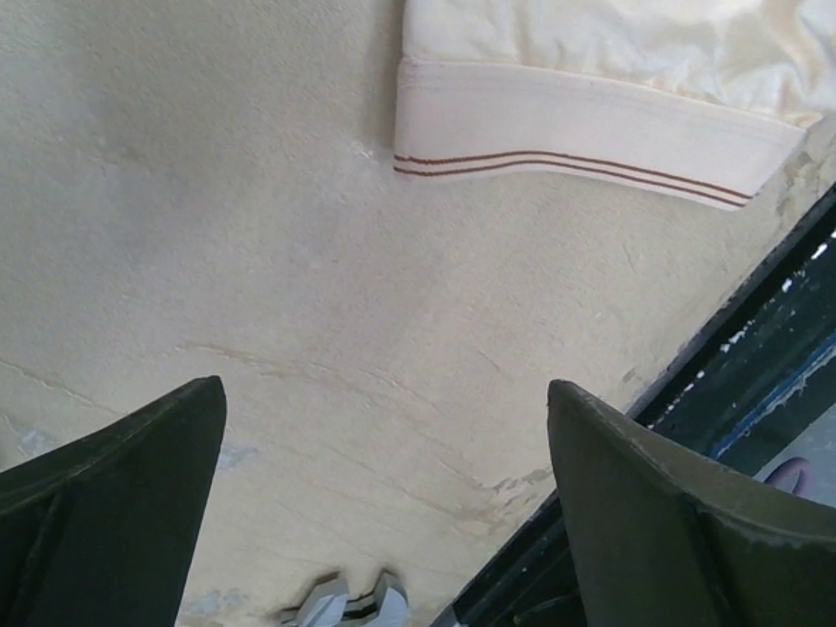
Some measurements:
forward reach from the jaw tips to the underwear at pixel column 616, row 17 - 0.111 m
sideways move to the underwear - 0.071 m to the right
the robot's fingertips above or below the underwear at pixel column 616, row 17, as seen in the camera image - below
